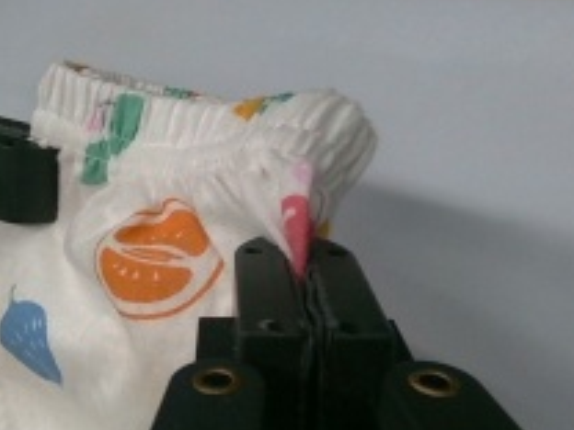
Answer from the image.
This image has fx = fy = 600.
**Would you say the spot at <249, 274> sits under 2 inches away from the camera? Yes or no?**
No.

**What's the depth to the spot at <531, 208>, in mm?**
188 millimeters, roughly.

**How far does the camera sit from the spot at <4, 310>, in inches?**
The spot at <4, 310> sits about 6.3 inches away.

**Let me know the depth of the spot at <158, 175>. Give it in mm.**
Somewhere near 139 millimeters.

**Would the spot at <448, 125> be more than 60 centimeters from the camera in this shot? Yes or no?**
No.

